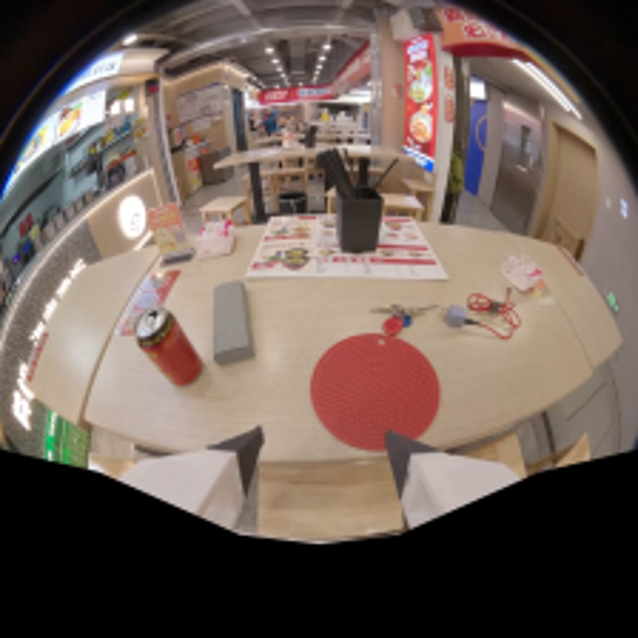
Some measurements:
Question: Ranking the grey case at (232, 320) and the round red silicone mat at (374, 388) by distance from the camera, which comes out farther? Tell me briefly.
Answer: The grey case, I'd say.

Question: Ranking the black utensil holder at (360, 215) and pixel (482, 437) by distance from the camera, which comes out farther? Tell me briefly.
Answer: The black utensil holder at (360, 215), I'd say.

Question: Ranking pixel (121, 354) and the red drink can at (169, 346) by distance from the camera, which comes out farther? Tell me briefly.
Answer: Pixel (121, 354), I'd say.

